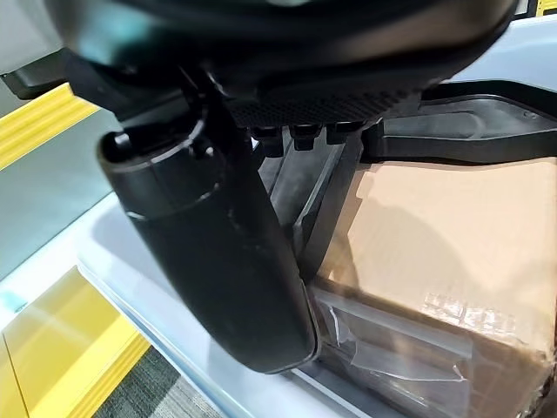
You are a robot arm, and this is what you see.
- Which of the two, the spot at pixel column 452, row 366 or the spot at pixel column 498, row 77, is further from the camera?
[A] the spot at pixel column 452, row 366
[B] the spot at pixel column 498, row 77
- B
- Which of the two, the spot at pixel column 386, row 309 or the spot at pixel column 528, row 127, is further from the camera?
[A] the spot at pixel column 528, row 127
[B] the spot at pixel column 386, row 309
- A
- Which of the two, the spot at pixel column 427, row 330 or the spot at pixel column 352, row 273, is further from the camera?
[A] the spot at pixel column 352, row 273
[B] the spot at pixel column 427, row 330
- A
